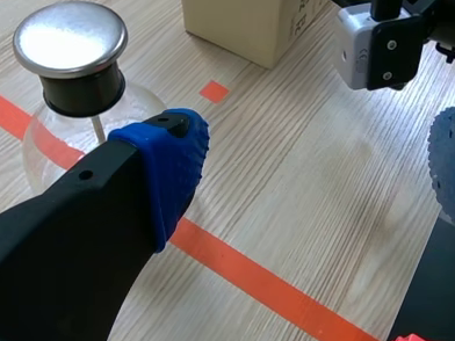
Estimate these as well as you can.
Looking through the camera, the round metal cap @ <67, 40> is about 21 centimetres away.
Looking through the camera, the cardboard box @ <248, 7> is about 38 centimetres away.
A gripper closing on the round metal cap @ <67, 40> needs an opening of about 5 centimetres.
